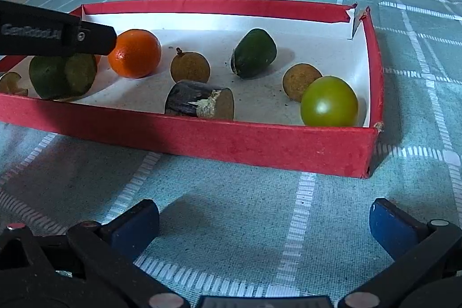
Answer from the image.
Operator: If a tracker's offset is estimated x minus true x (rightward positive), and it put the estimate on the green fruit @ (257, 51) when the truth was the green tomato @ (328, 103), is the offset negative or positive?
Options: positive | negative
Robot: negative
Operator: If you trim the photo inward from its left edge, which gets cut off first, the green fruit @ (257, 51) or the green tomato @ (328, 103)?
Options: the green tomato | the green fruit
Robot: the green fruit
